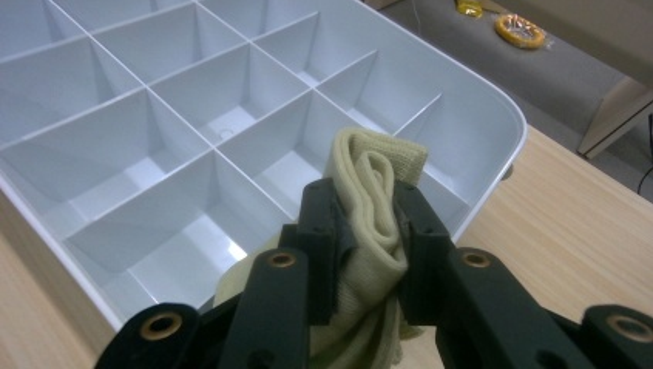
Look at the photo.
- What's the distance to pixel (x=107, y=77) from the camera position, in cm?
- It's 23 cm away.
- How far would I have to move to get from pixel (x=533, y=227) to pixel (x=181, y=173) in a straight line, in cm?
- Just about 26 cm.
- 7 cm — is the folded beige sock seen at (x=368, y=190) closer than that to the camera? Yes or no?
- no
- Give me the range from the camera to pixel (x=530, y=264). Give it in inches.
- Roughly 10 in from the viewpoint.
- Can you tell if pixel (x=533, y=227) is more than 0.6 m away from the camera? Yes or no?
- no
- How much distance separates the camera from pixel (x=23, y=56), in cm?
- 19 cm from the camera.
